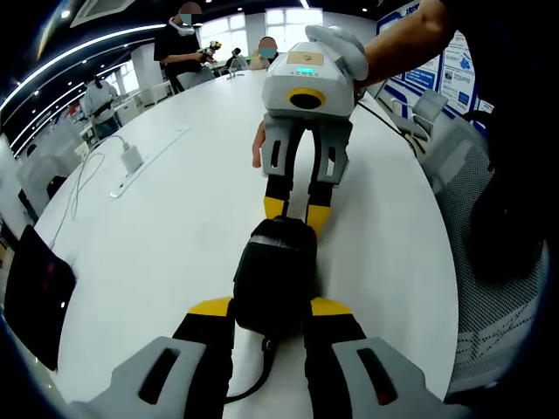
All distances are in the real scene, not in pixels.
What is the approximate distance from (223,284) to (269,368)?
0.326 feet

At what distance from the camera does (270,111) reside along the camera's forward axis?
5.96 inches

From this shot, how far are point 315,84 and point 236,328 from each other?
0.668 ft

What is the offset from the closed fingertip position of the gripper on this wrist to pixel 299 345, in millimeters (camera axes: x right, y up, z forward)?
(17, -57, 17)

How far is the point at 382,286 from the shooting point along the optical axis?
0.168 metres

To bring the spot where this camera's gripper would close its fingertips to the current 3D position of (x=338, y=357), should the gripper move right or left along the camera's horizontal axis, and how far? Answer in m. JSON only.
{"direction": "right", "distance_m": 0.020}

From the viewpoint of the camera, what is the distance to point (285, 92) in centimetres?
10.8

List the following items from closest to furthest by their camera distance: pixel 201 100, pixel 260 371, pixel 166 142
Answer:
pixel 260 371 → pixel 166 142 → pixel 201 100

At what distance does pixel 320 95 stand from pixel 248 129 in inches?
13.40

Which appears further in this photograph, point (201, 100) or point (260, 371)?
point (201, 100)

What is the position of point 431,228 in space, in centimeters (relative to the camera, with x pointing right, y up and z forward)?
(23.4, -2.1, 20.6)

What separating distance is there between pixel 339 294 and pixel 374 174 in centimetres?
21.6

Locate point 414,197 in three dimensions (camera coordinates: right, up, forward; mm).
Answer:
(231, 28, 246)

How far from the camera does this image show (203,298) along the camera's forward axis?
0.169 meters

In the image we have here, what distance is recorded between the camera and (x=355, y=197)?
0.818ft

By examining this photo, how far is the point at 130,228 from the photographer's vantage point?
0.229m

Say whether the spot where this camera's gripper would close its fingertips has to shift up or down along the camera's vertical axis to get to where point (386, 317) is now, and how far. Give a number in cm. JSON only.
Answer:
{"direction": "down", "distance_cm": 4.9}

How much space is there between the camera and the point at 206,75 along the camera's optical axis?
3.926 feet

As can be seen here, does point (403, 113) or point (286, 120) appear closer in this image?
point (286, 120)

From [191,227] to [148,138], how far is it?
46.0cm

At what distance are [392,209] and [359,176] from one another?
0.255ft

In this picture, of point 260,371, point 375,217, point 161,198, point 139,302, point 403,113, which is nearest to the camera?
point 260,371

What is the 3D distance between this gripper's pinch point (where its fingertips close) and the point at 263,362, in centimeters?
7.2

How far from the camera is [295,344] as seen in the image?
13.4 cm

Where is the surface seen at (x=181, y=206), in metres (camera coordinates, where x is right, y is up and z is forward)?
(-0.142, 0.012, 0.252)

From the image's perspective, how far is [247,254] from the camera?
99 mm

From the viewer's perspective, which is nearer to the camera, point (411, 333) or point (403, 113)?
point (411, 333)
